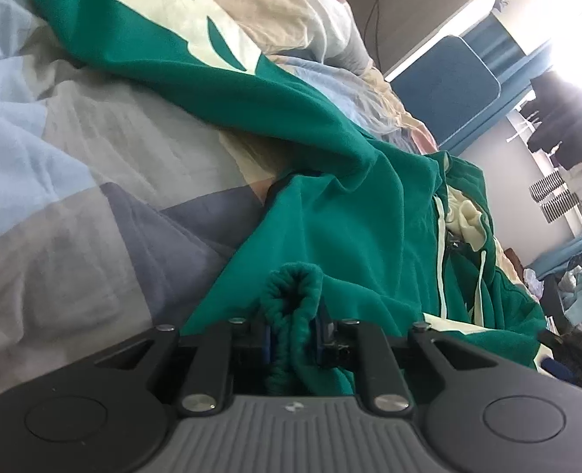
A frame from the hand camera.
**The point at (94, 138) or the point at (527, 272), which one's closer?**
point at (94, 138)

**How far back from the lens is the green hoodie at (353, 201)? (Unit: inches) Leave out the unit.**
13.2

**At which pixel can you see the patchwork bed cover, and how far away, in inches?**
(35, 201), 4.7 in

